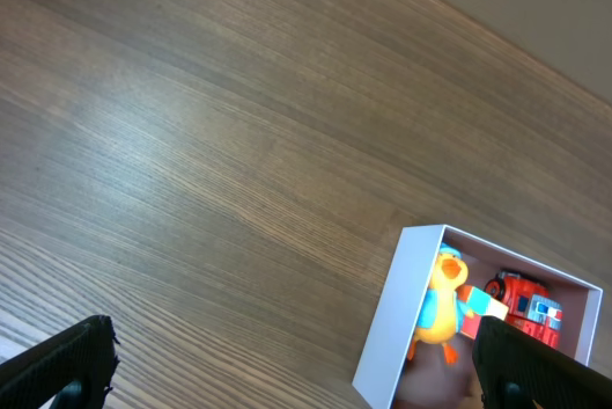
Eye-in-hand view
Identify whether the red car at <516, 289> is left or right of the gripper in the image.
[1] left
[2] right
Answer:
2
To get my fingers lined up with the duck at <443, 309>, which way and how far do I move sideways?
[1] 0.15 meters to the left
[2] 0.15 meters to the right
Answer:
2
how far do the fingers have to go forward to get to the red car at <516, 289>
[1] 0.08 meters
[2] 0.26 meters
[3] 0.14 meters
Answer:
2
